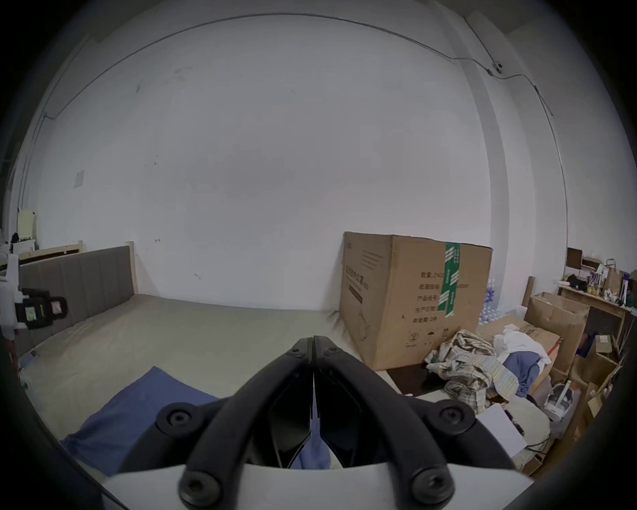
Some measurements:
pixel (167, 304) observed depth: 0.965 metres
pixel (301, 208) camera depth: 1.106 metres
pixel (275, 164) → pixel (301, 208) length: 0.314 metres
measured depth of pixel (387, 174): 1.129 metres
